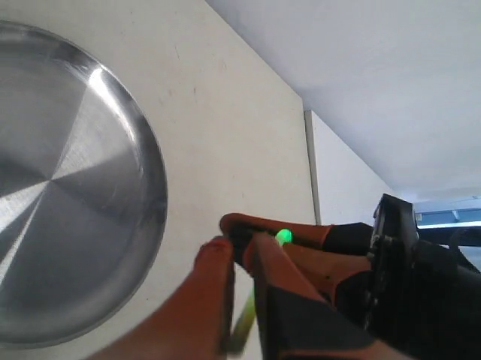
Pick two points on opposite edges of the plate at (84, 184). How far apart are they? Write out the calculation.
Physical size ~ 24.4 cm
Opposite edges: (83, 51), (83, 333)
Size in the image = 333 - 51 = 282 px
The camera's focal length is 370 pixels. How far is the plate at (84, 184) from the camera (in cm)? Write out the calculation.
Depth = focal length * physical size / size in the image = 370 * 24.4 / 282 = 32.0 cm
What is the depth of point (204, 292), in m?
0.08
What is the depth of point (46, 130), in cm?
31.4
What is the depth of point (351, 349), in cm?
6.1
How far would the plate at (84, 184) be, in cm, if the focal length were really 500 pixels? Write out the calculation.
Depth = focal length * physical size / size in the image = 500 * 24.4 / 282 = 43.3 cm
